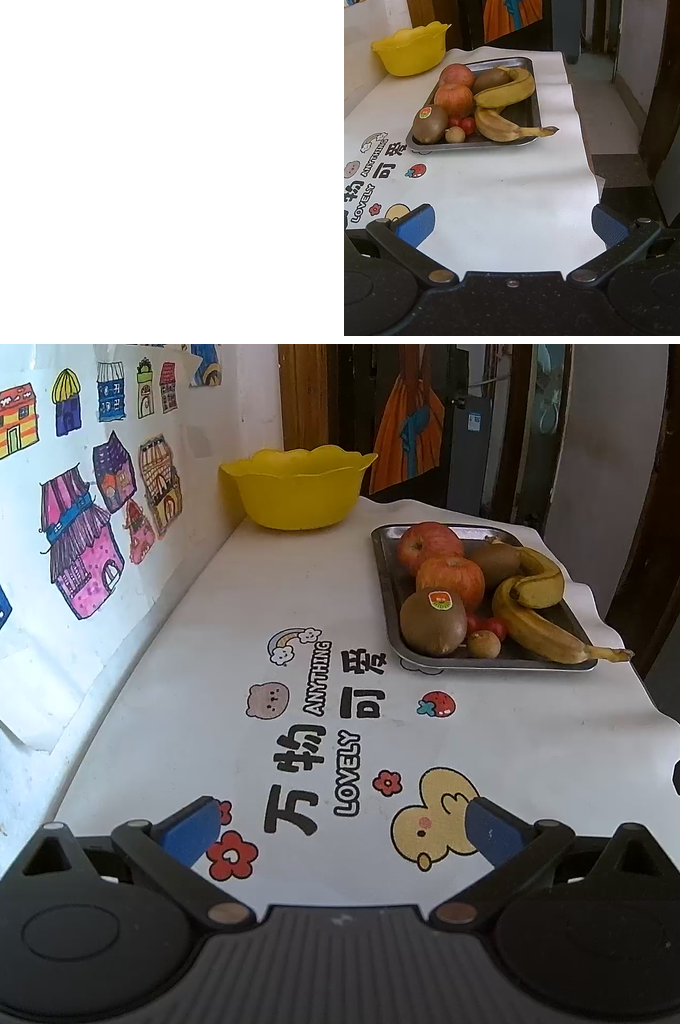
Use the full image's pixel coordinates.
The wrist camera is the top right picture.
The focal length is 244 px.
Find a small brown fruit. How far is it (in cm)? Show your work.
Pixel: (455, 135)
Endpoints: (444, 135), (465, 134)
Size in the image = √((465 - 444)² + (135 - 134)²) = 21 px
Physical size ≈ 2.9 cm
Depth = focal length × physical size / size in the image = 244 × 2.9 / 21 = 33.7 cm
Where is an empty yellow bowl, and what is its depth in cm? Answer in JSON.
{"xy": [411, 52], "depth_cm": 49.9}
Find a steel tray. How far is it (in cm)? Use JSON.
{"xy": [537, 112], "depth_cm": 37.2}
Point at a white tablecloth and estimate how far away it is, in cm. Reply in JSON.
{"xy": [510, 183], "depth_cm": 28.9}
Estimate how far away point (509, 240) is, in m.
0.234
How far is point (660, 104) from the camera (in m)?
0.894
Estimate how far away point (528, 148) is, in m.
0.334
